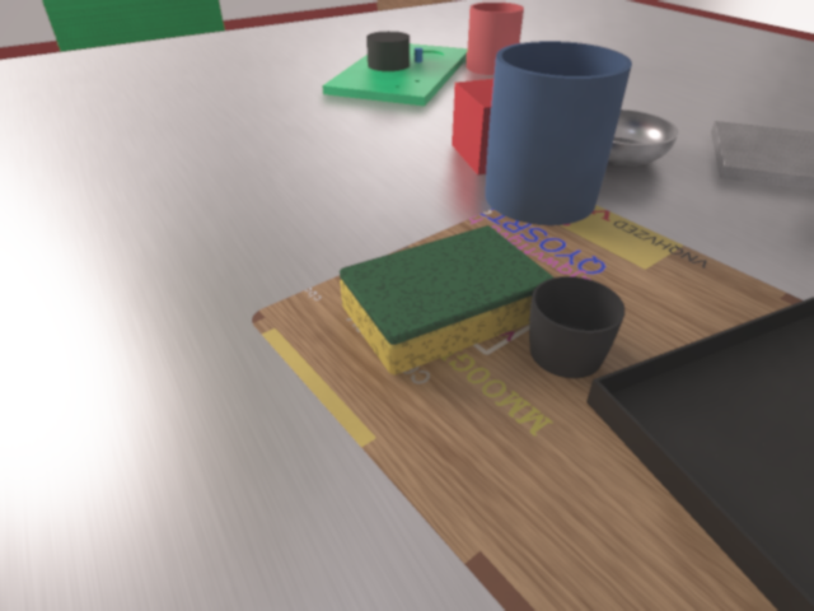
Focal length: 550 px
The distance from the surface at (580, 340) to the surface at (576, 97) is 17 cm.
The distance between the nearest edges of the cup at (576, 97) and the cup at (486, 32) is 27 cm.
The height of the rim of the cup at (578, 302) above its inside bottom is 3 cm.
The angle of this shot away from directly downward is 51 degrees.
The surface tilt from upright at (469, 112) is 0 degrees.
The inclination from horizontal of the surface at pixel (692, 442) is 0 degrees.
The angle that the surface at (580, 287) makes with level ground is 88 degrees.
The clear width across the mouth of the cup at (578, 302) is 4 cm.
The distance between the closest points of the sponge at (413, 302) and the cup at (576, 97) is 6 cm.
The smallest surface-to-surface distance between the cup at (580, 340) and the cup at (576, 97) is 11 cm.
